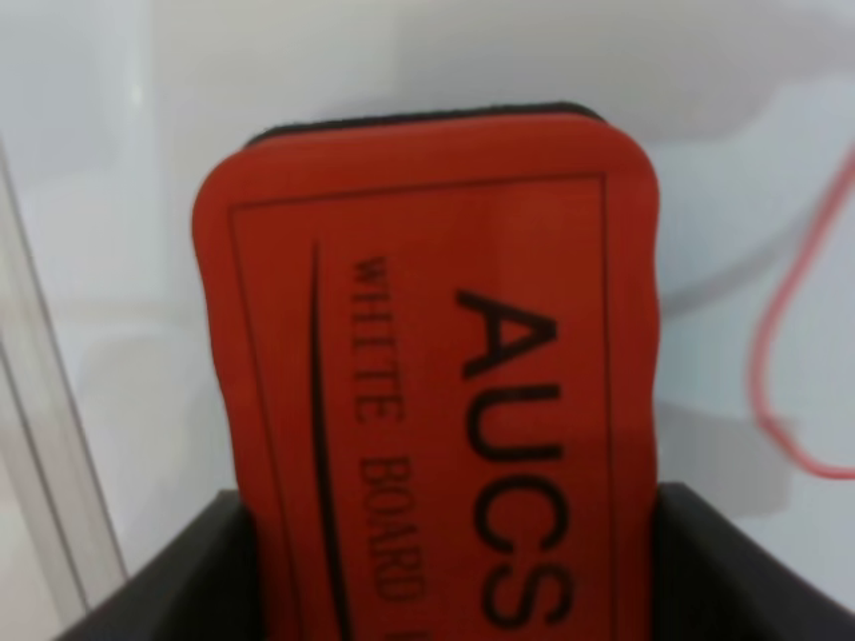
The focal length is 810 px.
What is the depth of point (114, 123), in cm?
15.2
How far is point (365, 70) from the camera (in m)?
0.145
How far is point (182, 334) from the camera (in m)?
0.169
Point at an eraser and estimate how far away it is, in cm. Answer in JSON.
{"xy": [441, 361], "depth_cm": 10.2}
